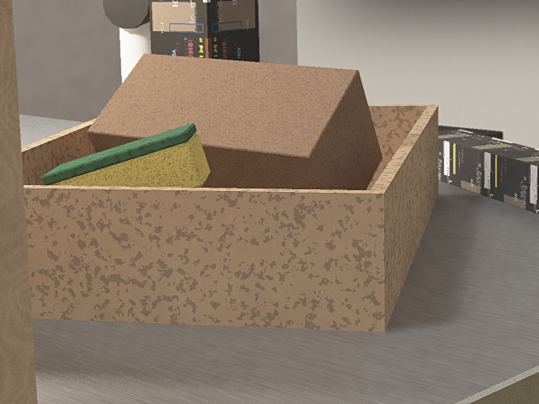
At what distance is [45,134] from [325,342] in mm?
859

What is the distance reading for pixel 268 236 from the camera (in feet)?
2.186

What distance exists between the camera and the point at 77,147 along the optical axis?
0.917 metres

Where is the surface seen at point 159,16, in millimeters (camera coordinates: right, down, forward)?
(-99, -167, 1123)

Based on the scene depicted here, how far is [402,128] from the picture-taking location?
3.330ft

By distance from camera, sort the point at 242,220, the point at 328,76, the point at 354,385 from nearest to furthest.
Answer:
1. the point at 354,385
2. the point at 242,220
3. the point at 328,76

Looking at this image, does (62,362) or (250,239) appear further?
(250,239)

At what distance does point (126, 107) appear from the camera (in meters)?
0.883

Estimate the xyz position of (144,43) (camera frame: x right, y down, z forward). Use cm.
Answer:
(-13.3, -16.8, 132.6)

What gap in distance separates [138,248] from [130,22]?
66.9cm

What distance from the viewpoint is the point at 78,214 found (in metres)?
0.686

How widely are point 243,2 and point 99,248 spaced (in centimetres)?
48.9

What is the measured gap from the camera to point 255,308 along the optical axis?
676mm

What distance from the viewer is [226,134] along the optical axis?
83.2 cm

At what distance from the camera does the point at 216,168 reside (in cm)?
84.3

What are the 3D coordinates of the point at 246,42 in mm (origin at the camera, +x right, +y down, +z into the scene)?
(-21, -145, 1135)

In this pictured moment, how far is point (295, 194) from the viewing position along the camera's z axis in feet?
2.162

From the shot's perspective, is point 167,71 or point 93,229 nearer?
point 93,229

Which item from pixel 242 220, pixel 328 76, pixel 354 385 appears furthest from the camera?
pixel 328 76

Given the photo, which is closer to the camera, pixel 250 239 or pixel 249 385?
pixel 249 385

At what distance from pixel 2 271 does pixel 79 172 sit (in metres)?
0.358

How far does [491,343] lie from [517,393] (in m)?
0.053

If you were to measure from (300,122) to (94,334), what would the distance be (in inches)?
8.83
